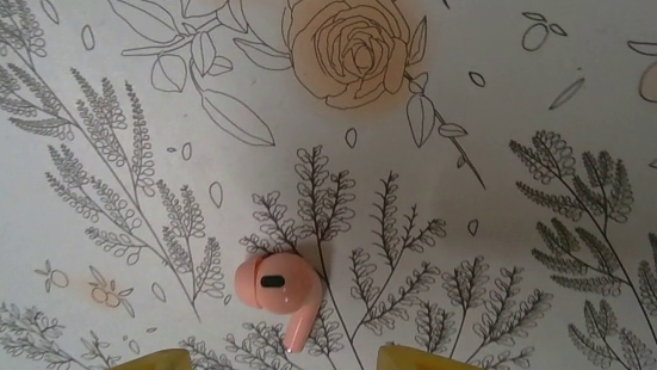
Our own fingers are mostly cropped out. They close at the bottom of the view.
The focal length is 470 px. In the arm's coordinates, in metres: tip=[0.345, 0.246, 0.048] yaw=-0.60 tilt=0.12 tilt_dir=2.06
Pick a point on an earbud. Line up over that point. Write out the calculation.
Earbud: pixel (279, 283)
Going straight down, the gripper lands at: (292, 306)
Error right in the picture ≈ -0.003 m
Error up in the picture ≈ 0.006 m
Picture right, in the arm's axes = (cos(yaw), sin(yaw)) = (cos(-0.60), sin(-0.60)) = (0.825, -0.565)
Picture up, in the arm's axes = (-sin(yaw), cos(yaw)) = (0.565, 0.825)
Move = error right × picture right + error up × picture up = -0.003 × (0.825, -0.565) + 0.006 × (0.565, 0.825) = (0.001, 0.007) m
New position = tip + move = (0.345, 0.246) + (0.001, 0.007) = (0.346, 0.253) m
Length of the move = √(0.001² + 0.007²) = 0.007 m
Lined up before moving (within 0.02 m)? 0.007 < 0.02, so yes
